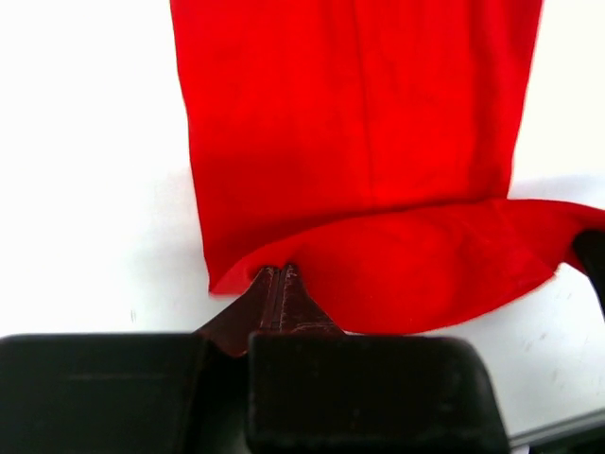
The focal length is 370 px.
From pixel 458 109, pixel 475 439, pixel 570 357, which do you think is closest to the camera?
pixel 475 439

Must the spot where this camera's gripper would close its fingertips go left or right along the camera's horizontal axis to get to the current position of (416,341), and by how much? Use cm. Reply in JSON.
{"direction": "right", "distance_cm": 1.7}

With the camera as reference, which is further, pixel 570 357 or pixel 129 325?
pixel 570 357

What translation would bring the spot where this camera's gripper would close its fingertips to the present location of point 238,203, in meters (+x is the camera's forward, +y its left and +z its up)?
(0.075, 0.029, 0.033)

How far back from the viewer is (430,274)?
23.0cm

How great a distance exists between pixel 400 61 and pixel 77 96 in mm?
181

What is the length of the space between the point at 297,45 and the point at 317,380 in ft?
0.68

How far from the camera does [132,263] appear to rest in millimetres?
224

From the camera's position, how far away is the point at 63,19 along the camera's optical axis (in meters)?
0.18

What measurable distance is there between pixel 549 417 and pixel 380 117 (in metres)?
0.34

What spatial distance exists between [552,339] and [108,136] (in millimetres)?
380

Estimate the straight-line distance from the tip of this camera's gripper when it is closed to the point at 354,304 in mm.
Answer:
85

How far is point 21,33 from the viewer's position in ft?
0.59

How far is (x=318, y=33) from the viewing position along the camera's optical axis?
0.672 ft

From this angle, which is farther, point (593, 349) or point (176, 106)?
point (593, 349)

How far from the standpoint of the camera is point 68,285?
0.721 feet

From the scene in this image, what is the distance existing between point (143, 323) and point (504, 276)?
0.23m

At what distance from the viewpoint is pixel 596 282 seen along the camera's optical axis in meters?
0.18

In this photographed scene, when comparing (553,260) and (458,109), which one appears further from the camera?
(458,109)

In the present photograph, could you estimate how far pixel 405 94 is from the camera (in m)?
0.23

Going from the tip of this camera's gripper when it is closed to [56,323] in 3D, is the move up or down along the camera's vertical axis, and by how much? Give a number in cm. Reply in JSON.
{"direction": "down", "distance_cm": 4.0}

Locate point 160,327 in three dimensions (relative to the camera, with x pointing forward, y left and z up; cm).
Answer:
(24.7, 9.0, -6.5)

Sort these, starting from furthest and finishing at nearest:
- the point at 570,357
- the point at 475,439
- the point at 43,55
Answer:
the point at 570,357 > the point at 43,55 > the point at 475,439

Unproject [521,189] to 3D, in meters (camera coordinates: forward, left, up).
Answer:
(0.270, -0.166, 0.030)

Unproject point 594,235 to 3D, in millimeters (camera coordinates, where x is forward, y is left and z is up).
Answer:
(182, -148, -3)

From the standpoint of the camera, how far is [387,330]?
226 mm

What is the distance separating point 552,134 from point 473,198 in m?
0.08
